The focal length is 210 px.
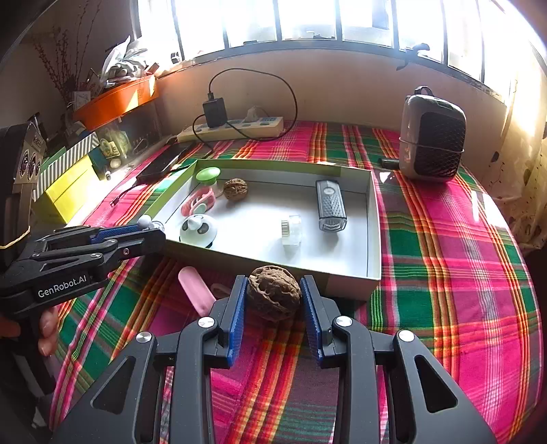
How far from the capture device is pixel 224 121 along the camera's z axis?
0.443m

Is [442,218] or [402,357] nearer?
[402,357]

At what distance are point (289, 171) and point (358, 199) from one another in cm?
9.3

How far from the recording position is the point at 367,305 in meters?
0.150

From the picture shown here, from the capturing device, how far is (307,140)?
38.5cm

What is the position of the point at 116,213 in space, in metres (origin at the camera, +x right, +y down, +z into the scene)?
(-0.265, -0.027, 0.287)

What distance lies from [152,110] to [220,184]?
444 mm

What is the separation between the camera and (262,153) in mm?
354

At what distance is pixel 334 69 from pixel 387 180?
313mm

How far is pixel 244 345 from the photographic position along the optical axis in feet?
0.460

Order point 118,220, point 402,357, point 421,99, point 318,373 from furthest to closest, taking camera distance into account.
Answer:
point 118,220 > point 421,99 > point 318,373 > point 402,357

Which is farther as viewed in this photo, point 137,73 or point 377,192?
point 137,73

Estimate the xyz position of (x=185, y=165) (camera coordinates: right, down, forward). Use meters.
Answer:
(-0.164, -0.122, 0.362)

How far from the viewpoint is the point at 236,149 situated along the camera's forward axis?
37.4 centimetres

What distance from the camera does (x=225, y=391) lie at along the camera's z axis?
4.50 inches

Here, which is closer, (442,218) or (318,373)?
(318,373)

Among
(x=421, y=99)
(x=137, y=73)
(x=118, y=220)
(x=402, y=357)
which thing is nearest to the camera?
(x=402, y=357)

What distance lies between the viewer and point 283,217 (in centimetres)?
22.9

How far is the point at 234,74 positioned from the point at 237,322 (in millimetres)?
557

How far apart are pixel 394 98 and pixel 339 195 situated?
0.384 meters

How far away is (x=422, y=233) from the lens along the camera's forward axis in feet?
0.633

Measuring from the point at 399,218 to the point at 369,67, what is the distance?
0.383 metres

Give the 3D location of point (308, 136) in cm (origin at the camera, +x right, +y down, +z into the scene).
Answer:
(7.7, -19.3, 40.2)
